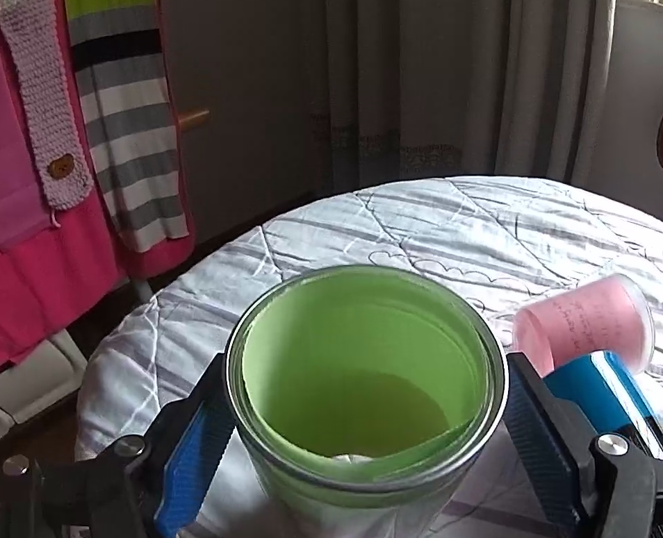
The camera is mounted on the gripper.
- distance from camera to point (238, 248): 13.6in.
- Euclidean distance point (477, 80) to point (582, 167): 11.0in.
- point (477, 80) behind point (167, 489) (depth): 28.1in.
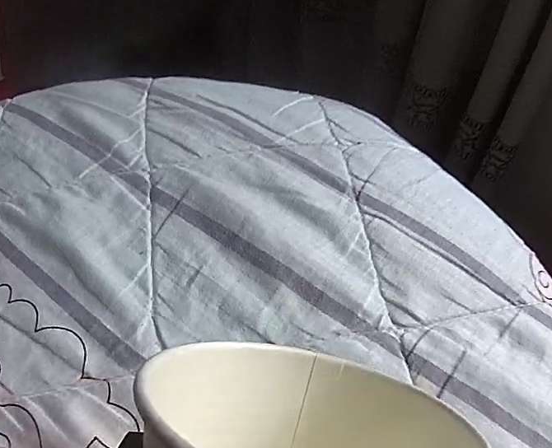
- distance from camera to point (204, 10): 48.1in.
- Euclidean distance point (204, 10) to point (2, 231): 45.1in.
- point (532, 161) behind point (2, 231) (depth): 17.9in.
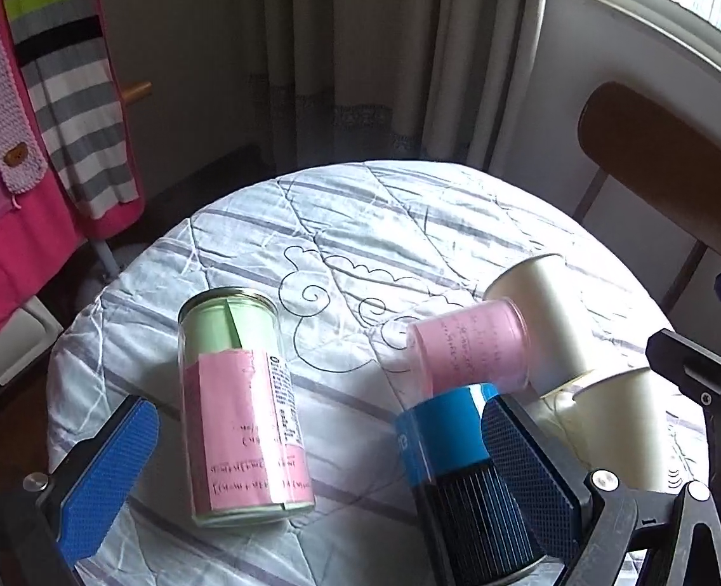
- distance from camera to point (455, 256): 12.9in.
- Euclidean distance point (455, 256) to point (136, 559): 13.0in.
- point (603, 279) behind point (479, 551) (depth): 6.9in.
